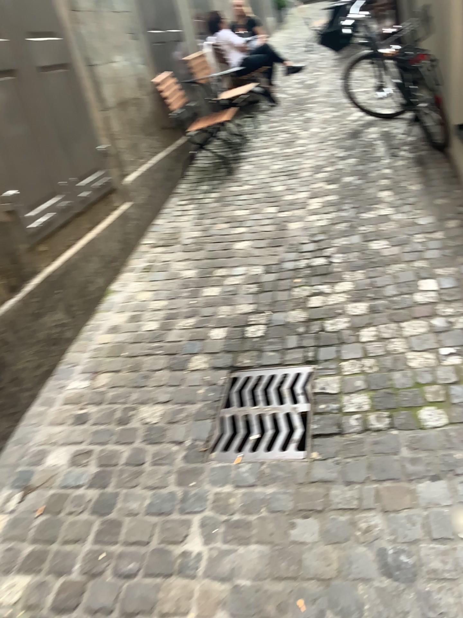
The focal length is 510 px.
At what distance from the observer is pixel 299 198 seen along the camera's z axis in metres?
3.85

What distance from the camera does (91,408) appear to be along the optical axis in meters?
2.27

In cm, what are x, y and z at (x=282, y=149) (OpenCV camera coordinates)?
(50, -147, 493)

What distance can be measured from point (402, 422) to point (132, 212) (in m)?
2.42

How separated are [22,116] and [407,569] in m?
2.48

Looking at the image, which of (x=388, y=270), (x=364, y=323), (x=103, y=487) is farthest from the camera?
(x=388, y=270)

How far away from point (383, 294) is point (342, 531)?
1284mm

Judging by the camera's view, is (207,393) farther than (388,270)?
No

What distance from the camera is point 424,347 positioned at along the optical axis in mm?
2086

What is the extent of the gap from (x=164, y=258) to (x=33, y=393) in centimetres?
137

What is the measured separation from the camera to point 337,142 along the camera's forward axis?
475cm

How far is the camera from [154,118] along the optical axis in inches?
169

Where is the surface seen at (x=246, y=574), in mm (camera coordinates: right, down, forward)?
(45, 785, 1480)

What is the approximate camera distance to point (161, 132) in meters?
4.40

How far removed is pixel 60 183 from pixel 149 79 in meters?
1.98

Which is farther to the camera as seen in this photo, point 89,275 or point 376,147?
point 376,147

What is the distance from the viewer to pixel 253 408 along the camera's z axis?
6.86 ft

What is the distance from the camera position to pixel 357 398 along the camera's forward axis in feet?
6.46

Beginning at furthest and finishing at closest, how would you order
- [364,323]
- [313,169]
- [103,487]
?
[313,169] > [364,323] > [103,487]

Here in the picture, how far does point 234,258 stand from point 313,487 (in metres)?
1.82

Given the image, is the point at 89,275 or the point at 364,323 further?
the point at 89,275

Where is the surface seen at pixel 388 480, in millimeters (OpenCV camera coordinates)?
(497, 560, 1615)

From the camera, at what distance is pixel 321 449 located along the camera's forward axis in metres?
1.81
